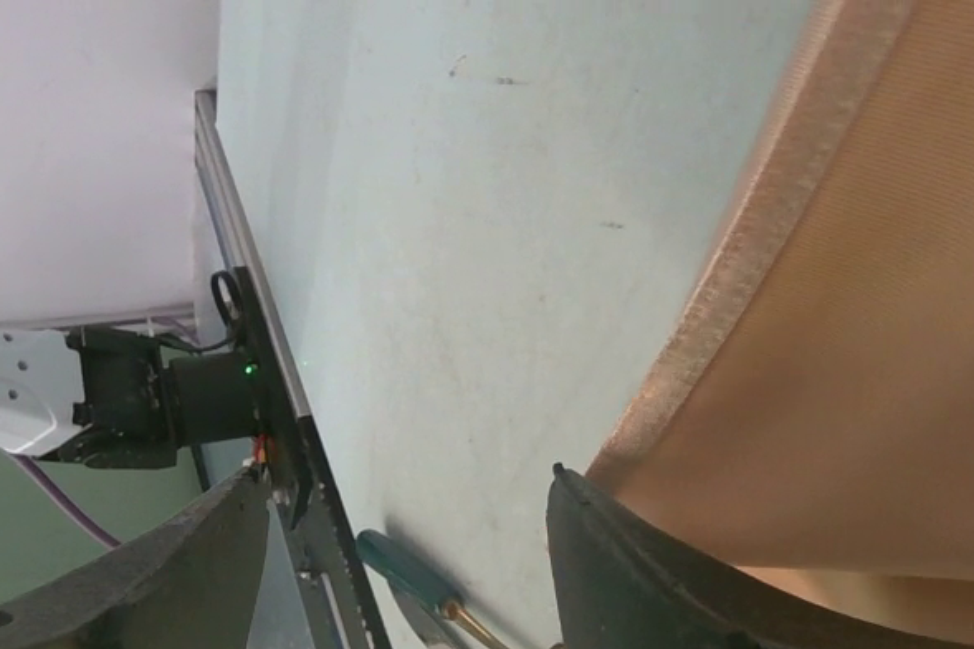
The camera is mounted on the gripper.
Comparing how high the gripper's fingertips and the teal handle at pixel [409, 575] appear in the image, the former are higher.
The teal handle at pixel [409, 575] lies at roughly 12 inches from the camera.
